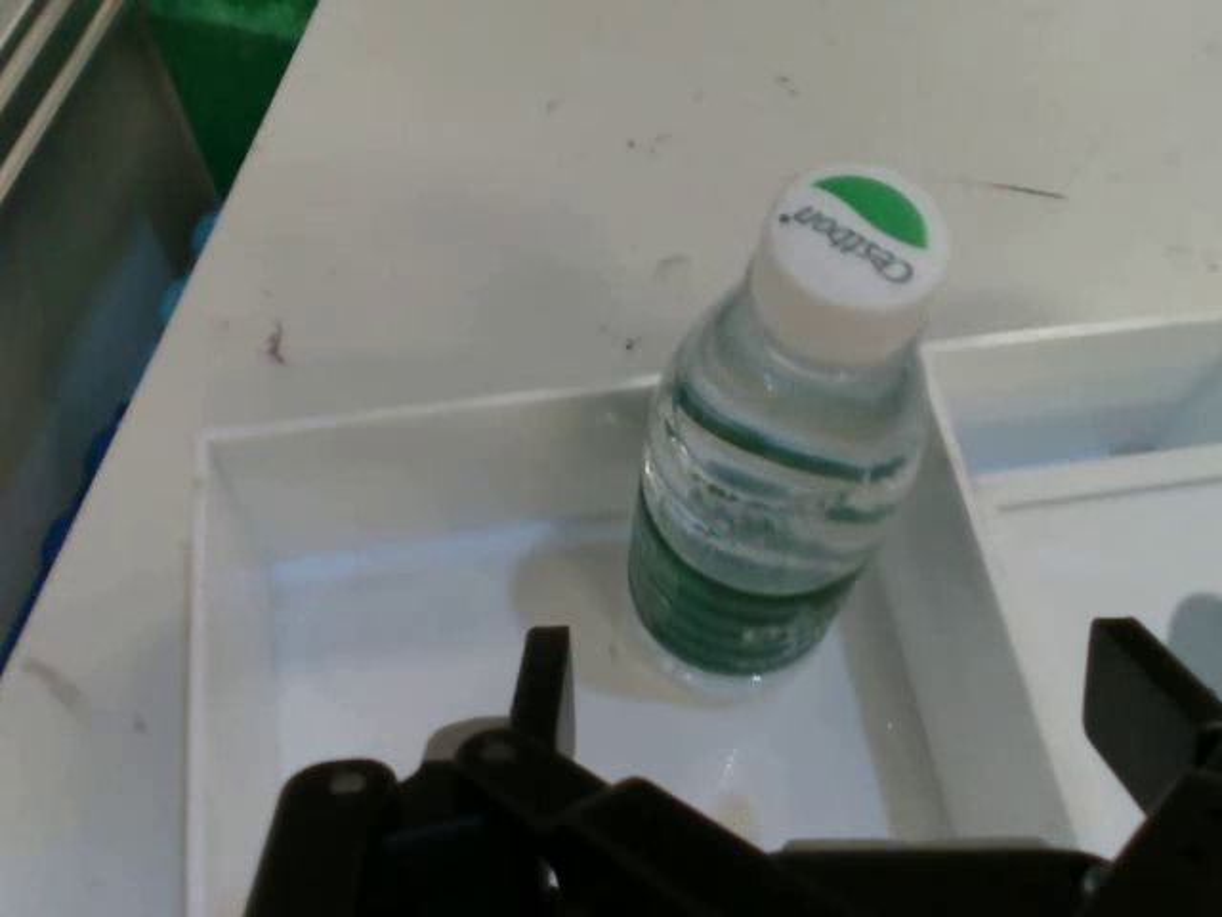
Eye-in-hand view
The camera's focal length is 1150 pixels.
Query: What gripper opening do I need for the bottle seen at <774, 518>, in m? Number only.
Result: 0.059
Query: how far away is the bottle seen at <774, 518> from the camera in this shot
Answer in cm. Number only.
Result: 24.2
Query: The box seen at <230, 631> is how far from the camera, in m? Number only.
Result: 0.294
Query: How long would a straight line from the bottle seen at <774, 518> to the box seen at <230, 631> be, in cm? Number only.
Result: 14.4
